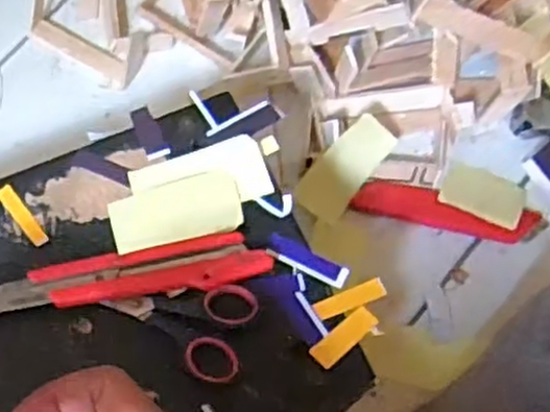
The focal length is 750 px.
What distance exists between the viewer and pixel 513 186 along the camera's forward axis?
0.625m

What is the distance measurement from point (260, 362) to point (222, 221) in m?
0.087

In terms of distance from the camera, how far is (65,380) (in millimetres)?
295

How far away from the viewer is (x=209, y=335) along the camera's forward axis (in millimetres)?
417

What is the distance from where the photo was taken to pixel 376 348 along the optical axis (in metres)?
0.571

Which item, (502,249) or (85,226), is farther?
(502,249)

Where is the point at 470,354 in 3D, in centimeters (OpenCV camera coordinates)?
(13.4, 10.6, 56.6)

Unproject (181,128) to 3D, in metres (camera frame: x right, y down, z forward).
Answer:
(-0.059, -0.048, 0.475)

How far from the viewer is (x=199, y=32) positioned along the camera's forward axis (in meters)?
0.649

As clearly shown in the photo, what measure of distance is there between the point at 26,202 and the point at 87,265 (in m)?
0.060

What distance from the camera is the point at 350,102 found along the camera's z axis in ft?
2.049

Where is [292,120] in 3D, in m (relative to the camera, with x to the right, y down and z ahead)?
(0.011, -0.067, 0.628)

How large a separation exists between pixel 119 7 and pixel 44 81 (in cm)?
9.2

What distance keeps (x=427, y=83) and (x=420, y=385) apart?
9.27 inches

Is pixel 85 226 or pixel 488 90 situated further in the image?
pixel 488 90

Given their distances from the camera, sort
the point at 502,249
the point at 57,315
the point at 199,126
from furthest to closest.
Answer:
1. the point at 502,249
2. the point at 199,126
3. the point at 57,315

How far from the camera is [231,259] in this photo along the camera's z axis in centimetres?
43.1

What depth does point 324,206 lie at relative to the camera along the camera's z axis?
597mm

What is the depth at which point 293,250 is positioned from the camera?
451 mm

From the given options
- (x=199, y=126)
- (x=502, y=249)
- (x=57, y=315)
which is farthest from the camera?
(x=502, y=249)

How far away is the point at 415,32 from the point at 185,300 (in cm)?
32.0

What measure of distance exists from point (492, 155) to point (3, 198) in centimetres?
37.9

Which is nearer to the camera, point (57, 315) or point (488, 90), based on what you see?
point (57, 315)
